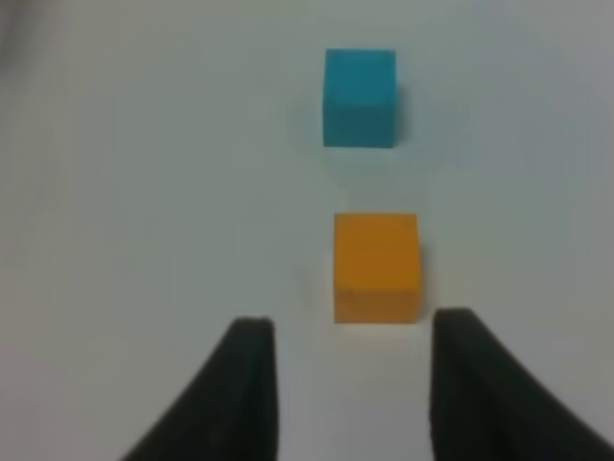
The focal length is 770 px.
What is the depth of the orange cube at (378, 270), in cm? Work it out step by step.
True size ≈ 5.1 cm
Endpoints: (378, 214), (378, 322)
Apparent size = 322 - 214 = 108 px
Depth = focal length * true size / apparent size = 770 * 5.1 / 108 = 36.4 cm
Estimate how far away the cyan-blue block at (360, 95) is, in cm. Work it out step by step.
True size ≈ 5.4 cm
Endpoints: (360, 50), (360, 146)
Apparent size = 146 - 50 = 96 px
Depth = focal length * true size / apparent size = 770 * 5.4 / 96 = 43.3 cm
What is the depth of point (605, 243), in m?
0.405
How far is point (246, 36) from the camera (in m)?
0.496
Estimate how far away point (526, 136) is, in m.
0.449
